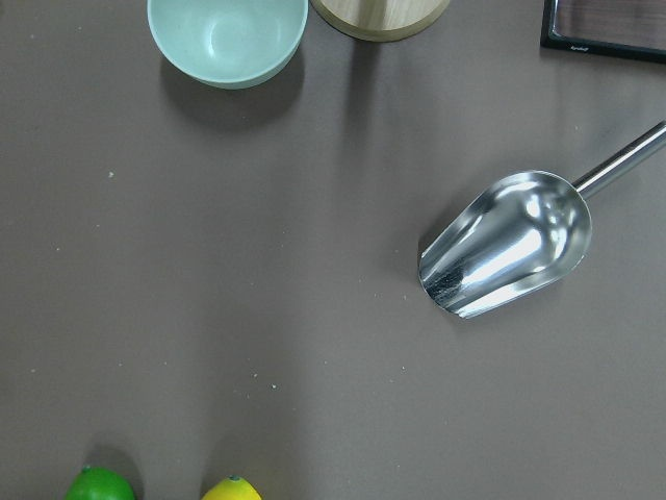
From the lens, pixel (98, 461) is about 43 centimeters away.
Pixel (117, 22) appears at a camera distance of 46 centimeters.
Pixel (625, 480) is at a depth of 43 centimeters.
Measured from the camera, pixel (247, 256) is 44 centimeters away.
Going straight from pixel (185, 136) to pixel (625, 97) covers 42 centimeters.
Pixel (455, 134) and pixel (247, 256) sit about 23 centimeters from each other.
From the lens, pixel (625, 97) is about 45 centimeters away.
The estimated depth of pixel (185, 136) from the camera is 45 centimeters.
